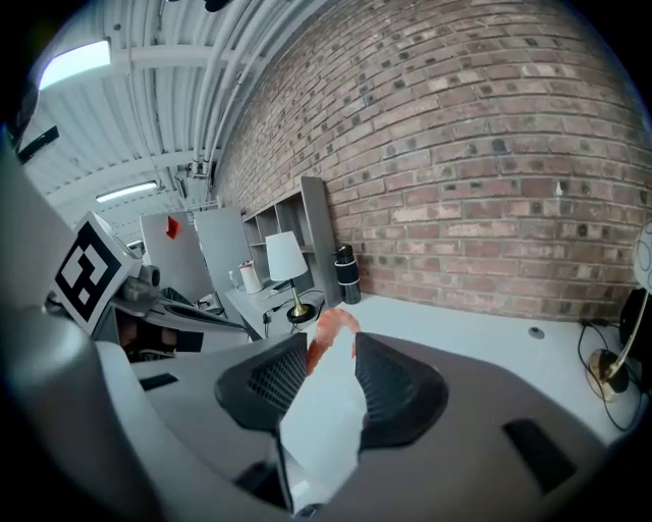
From where the camera stands, is the spot at x=236, y=261 or the spot at x=188, y=275 closer?
the spot at x=188, y=275

Which sits closer to the camera, the spot at x=341, y=147 or the spot at x=403, y=198, in this frame?
the spot at x=403, y=198

Find the distance between the spot at x=466, y=279 and the camera.
about 39.9 centimeters

Is the spot at x=251, y=346 less than 4 centimeters from the camera? (Y/N)
N

Depth estimate for the spot at x=466, y=209, please.
about 35.0 centimeters

